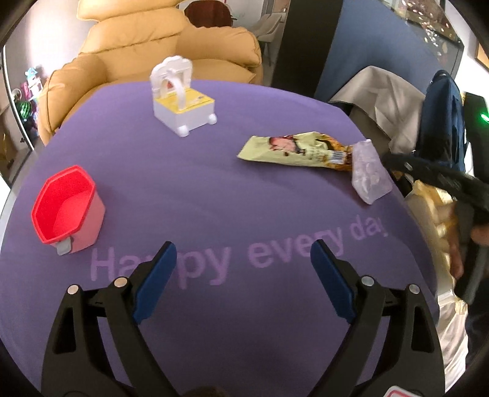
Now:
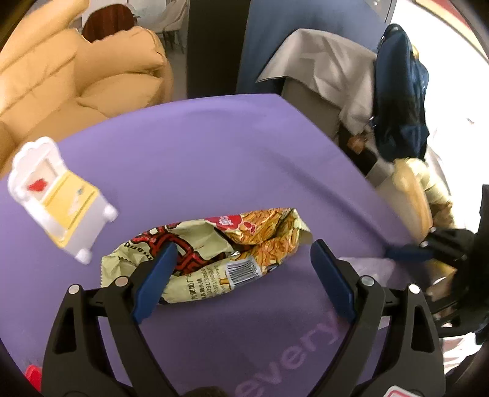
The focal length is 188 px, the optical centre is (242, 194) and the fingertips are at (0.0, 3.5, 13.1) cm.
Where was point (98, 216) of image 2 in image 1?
[205, 115]
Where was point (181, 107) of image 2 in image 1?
[271, 91]
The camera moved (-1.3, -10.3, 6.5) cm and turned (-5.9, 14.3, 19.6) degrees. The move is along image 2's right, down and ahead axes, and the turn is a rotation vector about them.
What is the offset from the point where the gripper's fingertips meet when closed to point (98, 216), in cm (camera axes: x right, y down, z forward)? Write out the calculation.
Same point in image 1: (205, 115)
Lens distortion: too large to triangulate
Depth by eye ≈ 11.4 cm
Right of the camera ≈ -11.2 cm
Down from the camera ≈ 1.6 cm
Offset = (right, down, depth) - fingertips = (-11.2, 1.6, 11.4) - (0.0, 3.5, 13.1) = (-11.2, -1.9, -1.7) cm
If I closed now, would that point be between the fingertips? no
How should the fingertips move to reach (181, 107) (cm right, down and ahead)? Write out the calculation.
Same point in image 1: (271, 91)
Lens distortion: too large to triangulate
Depth by eye ≈ 22.2 cm
Right of the camera ≈ -8.1 cm
Down from the camera ≈ -11.7 cm
Offset = (right, down, depth) - fingertips = (-8.1, -11.7, 22.2) - (0.0, 3.5, 13.1) = (-8.1, -15.2, 9.1) cm
If I closed now, would that point be between the fingertips? no
